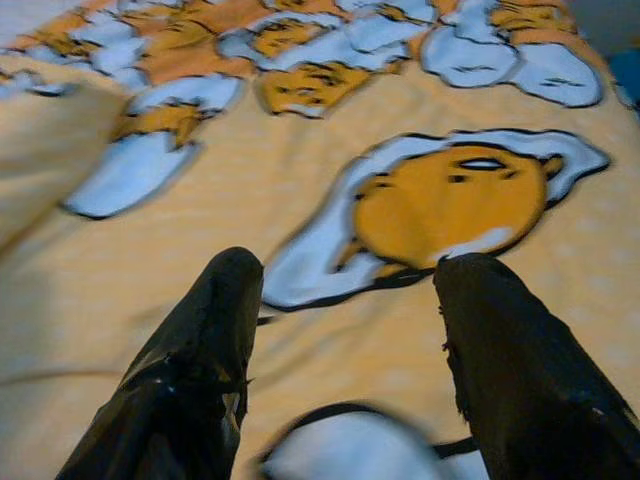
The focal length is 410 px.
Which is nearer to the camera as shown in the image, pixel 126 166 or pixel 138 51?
pixel 126 166

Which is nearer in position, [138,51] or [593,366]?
[593,366]

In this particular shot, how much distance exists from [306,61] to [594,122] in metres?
0.306

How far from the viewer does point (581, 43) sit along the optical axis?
0.456m

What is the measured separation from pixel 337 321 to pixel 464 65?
1.079 feet

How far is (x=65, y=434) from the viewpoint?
0.223m

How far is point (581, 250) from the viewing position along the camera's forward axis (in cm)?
24.2

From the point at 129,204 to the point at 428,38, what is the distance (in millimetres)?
388

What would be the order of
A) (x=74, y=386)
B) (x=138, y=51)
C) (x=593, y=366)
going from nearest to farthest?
(x=593, y=366) → (x=74, y=386) → (x=138, y=51)

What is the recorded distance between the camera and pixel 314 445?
19.5cm

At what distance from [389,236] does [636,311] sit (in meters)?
0.141

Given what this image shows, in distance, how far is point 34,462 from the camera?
0.219 m

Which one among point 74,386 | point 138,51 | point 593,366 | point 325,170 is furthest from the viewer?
point 138,51

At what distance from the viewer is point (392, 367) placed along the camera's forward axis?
0.212 m

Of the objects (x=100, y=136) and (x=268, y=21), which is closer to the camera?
(x=100, y=136)

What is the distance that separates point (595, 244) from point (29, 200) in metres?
0.412

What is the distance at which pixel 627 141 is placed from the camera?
12.51 inches

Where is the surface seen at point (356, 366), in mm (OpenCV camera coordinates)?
(20, 70, 217)

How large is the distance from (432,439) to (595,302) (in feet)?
0.393

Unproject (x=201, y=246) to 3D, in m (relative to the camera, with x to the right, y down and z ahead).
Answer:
(-0.085, 0.007, 0.288)

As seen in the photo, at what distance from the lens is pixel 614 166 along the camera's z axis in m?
0.292

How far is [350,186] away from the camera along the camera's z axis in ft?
0.997

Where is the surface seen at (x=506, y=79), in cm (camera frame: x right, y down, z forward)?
(18.2, -15.4, 39.2)
